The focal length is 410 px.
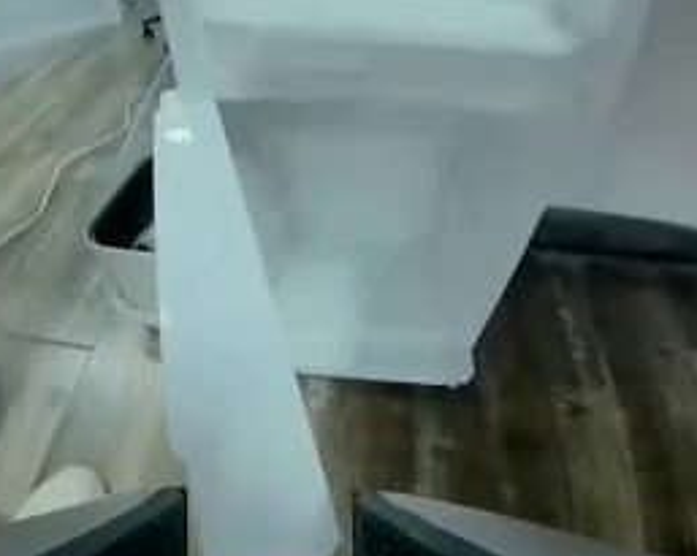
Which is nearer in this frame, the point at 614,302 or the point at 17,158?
the point at 614,302

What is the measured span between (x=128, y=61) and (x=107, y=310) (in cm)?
134.9

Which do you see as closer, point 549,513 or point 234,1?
point 234,1

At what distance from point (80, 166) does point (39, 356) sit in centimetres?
57.1

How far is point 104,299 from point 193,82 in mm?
495

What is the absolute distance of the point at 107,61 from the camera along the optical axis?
4.639 ft

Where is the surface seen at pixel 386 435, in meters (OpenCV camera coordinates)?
(0.050, 0.193, 0.493)

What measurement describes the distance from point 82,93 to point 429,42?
1.473 metres

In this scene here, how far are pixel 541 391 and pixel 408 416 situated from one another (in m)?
0.194

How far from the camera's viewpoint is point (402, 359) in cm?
51.6

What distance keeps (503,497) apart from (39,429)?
23.72 inches

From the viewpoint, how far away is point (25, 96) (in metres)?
1.217

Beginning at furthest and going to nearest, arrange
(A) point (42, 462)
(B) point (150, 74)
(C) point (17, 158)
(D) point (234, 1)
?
(B) point (150, 74) > (C) point (17, 158) > (A) point (42, 462) > (D) point (234, 1)

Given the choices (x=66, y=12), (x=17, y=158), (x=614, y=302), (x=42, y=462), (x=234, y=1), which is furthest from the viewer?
(x=66, y=12)

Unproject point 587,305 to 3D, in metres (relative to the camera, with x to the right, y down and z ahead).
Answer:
(0.400, 0.044, 0.660)

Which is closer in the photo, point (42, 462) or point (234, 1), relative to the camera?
point (234, 1)

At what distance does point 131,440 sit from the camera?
1.478ft

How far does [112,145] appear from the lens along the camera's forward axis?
928mm

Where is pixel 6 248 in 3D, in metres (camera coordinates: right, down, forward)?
(-0.694, -0.063, 0.659)

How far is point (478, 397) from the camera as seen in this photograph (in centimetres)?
53.5

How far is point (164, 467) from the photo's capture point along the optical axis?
43.4 cm

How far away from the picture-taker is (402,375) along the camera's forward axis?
518mm

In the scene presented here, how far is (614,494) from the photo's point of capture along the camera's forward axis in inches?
17.92
